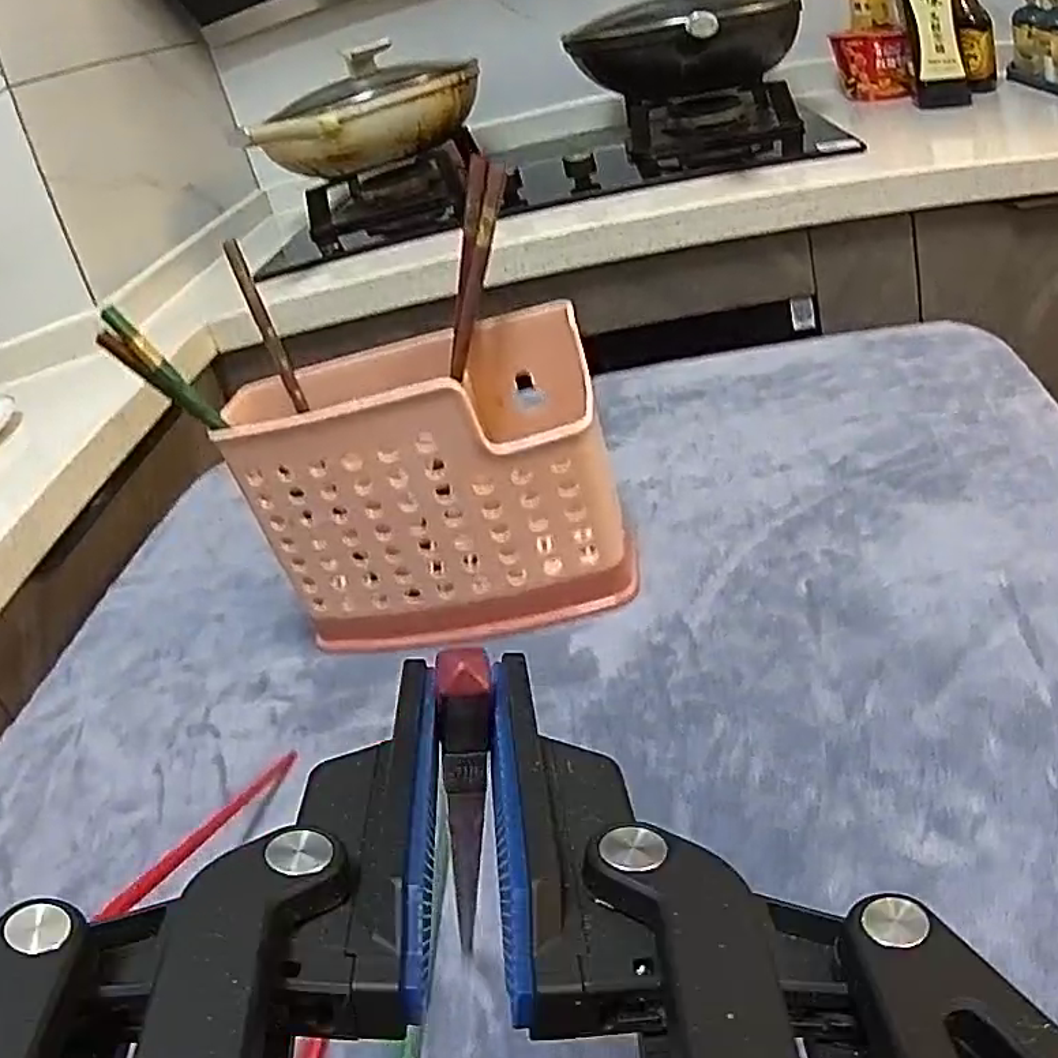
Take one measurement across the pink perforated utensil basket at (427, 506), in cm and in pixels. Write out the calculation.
Physical span ≈ 17.9 cm
Edge pixels: (265, 535), (605, 448)
Apparent span = √((605 − 265)² + (535 − 448)²) = 351 px
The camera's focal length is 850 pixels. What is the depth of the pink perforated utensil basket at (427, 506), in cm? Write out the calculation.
Depth = focal length × physical span / apparent span = 850 × 17.9 / 351 = 43.3 cm
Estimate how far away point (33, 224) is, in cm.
89.9
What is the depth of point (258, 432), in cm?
39.5
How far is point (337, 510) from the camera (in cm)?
41.8
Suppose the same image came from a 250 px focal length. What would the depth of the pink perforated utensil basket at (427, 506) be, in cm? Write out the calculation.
Depth = focal length × physical span / apparent span = 250 × 17.9 / 351 = 12.7 cm
